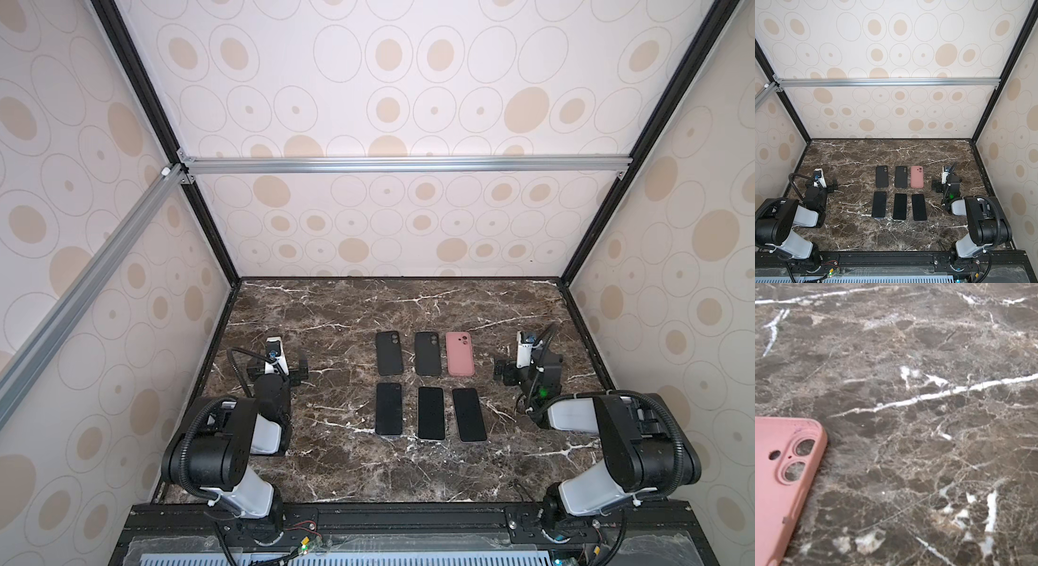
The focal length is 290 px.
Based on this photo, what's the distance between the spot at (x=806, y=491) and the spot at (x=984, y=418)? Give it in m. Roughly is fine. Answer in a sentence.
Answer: The real-world distance between the spot at (x=806, y=491) and the spot at (x=984, y=418) is approximately 0.13m.
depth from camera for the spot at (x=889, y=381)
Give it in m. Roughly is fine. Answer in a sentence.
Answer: The spot at (x=889, y=381) has a depth from the camera of 0.25m.
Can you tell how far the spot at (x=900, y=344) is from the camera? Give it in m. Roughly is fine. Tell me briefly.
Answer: The spot at (x=900, y=344) sits 0.28m from the camera.
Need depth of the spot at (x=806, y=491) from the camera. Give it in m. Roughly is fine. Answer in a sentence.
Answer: From the look of it, the spot at (x=806, y=491) is 0.19m from the camera.
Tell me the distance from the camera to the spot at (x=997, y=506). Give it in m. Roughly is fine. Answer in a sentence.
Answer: Looking through the camera, the spot at (x=997, y=506) is about 0.16m away.
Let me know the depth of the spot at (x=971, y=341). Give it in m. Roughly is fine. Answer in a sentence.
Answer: The distance from the camera to the spot at (x=971, y=341) is 0.27m.
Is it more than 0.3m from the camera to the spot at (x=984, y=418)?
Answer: no
